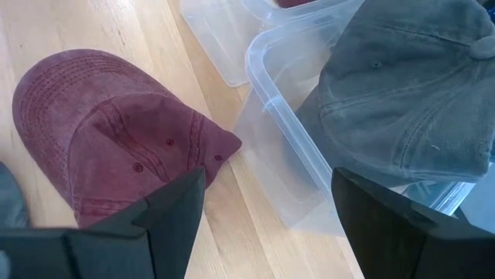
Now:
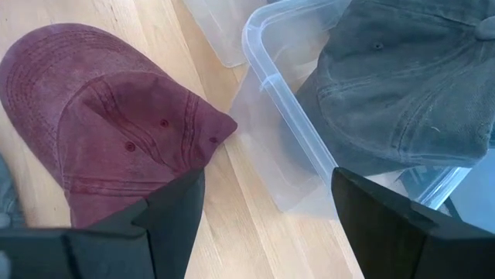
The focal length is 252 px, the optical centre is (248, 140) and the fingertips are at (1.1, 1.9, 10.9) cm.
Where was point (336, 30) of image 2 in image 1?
[335, 50]
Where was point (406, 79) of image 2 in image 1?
[405, 97]
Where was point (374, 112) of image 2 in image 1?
[375, 130]
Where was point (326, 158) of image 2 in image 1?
[326, 173]
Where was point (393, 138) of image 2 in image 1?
[395, 156]
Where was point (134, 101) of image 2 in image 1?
[141, 122]
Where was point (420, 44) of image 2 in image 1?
[418, 62]
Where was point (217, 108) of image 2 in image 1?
[222, 126]
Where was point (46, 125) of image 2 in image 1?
[57, 147]
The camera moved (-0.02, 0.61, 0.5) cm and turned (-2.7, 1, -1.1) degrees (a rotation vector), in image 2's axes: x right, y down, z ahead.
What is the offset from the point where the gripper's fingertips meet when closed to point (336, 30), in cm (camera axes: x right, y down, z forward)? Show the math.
Same point in image 1: (335, 50)
Lens distortion: small
Without the rotation = (335, 50) rotated by (2.7, -1, 1.1) degrees = (333, 39)
Parallax in y = 39 - 30 = 9 px, too small to triangulate
Depth by eye: about 22.8 cm
Right of the camera = (x - centre x) * depth / focal length = (336 - 248) * 22.8 / 252 = 8.0 cm
Down from the camera = (y - centre y) * depth / focal length = (30 - 140) * 22.8 / 252 = -10.0 cm
Offset = (right, down, depth) - fingertips = (8.0, -10.0, 22.8) - (1.1, 1.9, 10.9) = (6.9, -11.9, 11.9) cm
Is that point where the fingertips would close? no
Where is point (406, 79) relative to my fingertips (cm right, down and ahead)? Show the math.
Same point in image 1: (405, 97)
Lens distortion: small
Without the rotation = (405, 97) rotated by (2.7, -1, 1.1) degrees = (401, 88)
Parallax in y = 88 - 79 = 9 px, too small to triangulate
Depth by eye: about 19.5 cm
Right of the camera = (x - centre x) * depth / focal length = (406 - 248) * 19.5 / 252 = 12.2 cm
Down from the camera = (y - centre y) * depth / focal length = (79 - 140) * 19.5 / 252 = -4.7 cm
Offset = (right, down, depth) - fingertips = (12.2, -4.7, 19.5) - (1.1, 1.9, 10.9) = (11.1, -6.6, 8.6) cm
Is that point where the fingertips would close? no
